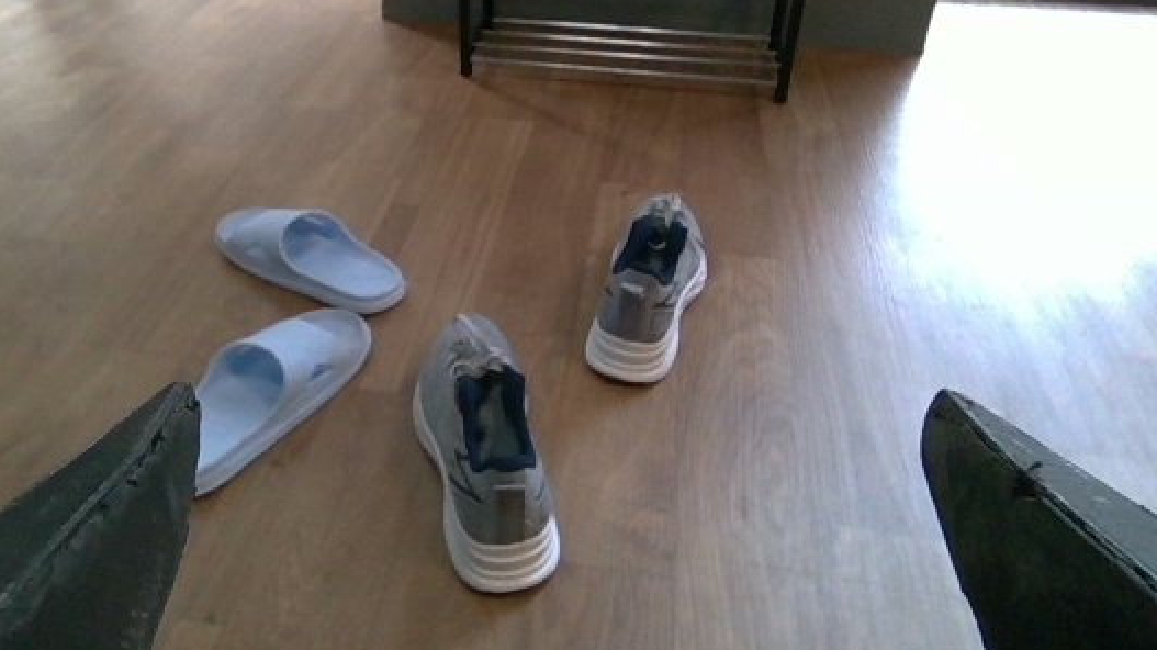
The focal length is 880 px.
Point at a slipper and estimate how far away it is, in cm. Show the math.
Pixel: (266, 380)
Endpoints: (228, 343), (294, 425)
Size in pixels = √((294 - 228)² + (425 - 343)²) = 105 px
Physical size ≈ 9.6 cm
Depth = focal length × physical size / size in pixels = 880 × 9.6 / 105 = 80.5 cm
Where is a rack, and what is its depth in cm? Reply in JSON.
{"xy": [672, 53], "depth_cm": 147.1}
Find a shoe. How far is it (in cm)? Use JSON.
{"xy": [468, 405], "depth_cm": 66.6}
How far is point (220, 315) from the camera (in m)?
0.897
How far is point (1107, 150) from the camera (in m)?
1.207
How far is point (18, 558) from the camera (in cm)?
7.0
